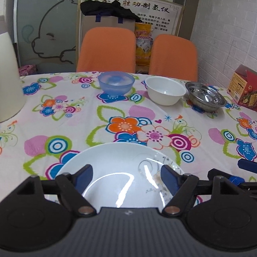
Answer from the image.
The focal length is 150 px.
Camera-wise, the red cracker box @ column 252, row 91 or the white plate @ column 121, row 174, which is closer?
the white plate

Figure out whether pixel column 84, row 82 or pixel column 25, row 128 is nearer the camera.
pixel column 25, row 128

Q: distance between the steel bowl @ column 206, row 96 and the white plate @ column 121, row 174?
39.5cm

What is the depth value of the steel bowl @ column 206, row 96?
43.5cm

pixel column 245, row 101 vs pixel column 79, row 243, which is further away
pixel column 245, row 101

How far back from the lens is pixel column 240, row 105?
49.9cm

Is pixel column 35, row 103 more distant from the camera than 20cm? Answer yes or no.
yes

